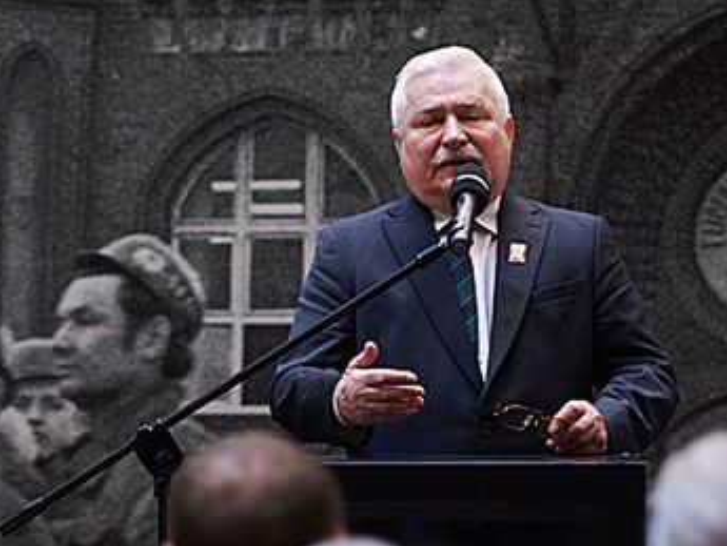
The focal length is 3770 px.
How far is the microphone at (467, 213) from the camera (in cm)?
843.3
